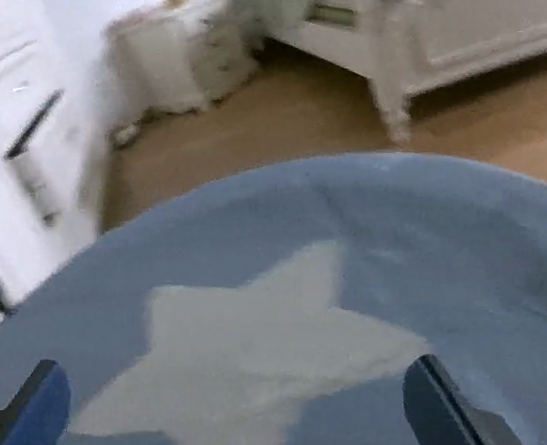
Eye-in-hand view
I'm wondering how far pixel (180, 2) is from pixel (406, 54).
[A] 4.70m
[B] 2.62m
[C] 1.46m
Answer: C
Pixel (282, 271) and pixel (232, 150): how much farther off is the second one?
[A] 0.93m
[B] 1.70m
[C] 3.12m
[D] 5.72m
Answer: B
Pixel (180, 2) and pixel (532, 125): which of them is farther from the lens?
[A] pixel (180, 2)
[B] pixel (532, 125)
Answer: A
Which is nearer to the camera, would you say: pixel (406, 54) or pixel (118, 404)?
[A] pixel (406, 54)
[B] pixel (118, 404)
Answer: B
Estimate depth: pixel (331, 379).
[A] 0.55m
[B] 0.26m
[C] 0.18m
[D] 0.38m
Answer: B
